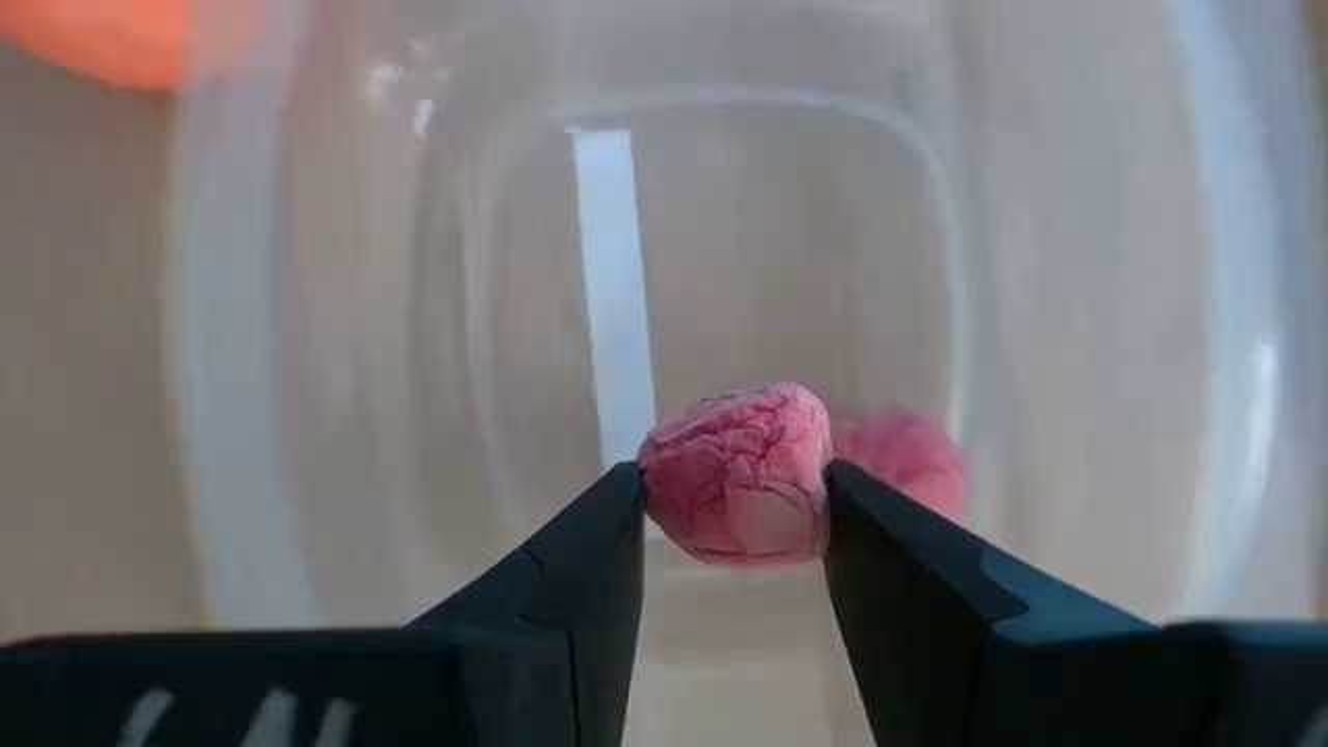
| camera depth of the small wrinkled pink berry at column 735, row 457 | 10 centimeters |
